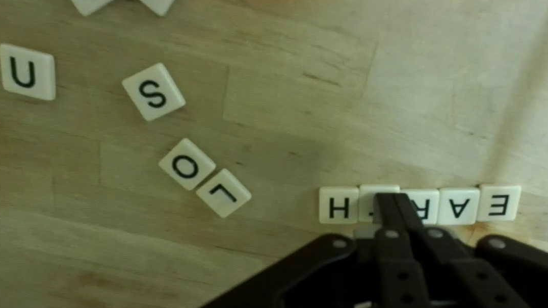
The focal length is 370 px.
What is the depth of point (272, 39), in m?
0.148
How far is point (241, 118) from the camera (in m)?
0.162
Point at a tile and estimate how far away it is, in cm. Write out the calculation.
Location: (27, 67)
Edge pixels: (21, 94), (32, 50)
Span in pixels = √((32 - 21)² + (94 - 50)²) = 45 px
Real span ≈ 1.9 cm
Depth = focal length · real span / span in pixels = 370 · 1.9 / 45 = 15.6 cm
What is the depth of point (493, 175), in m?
0.174
